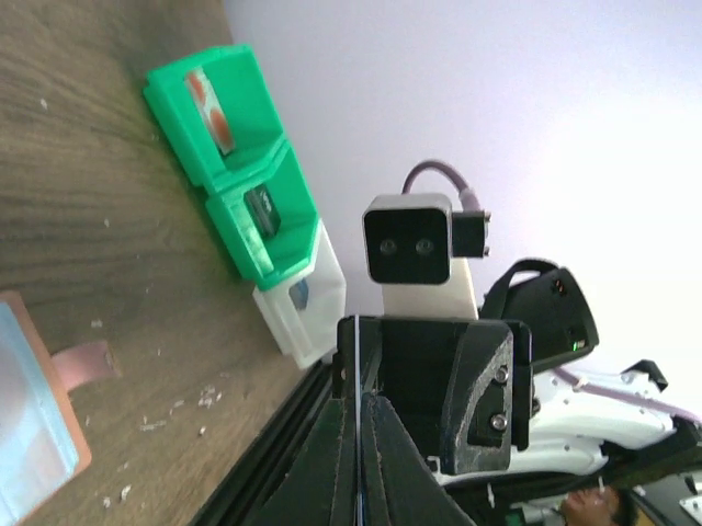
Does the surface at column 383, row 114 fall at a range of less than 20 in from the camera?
nope
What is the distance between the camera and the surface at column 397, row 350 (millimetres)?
220
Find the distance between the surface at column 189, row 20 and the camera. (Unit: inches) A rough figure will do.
22
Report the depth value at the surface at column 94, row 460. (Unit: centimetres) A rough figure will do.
25
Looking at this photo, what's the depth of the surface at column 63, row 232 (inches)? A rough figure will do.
11
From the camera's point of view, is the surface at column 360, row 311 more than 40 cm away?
yep
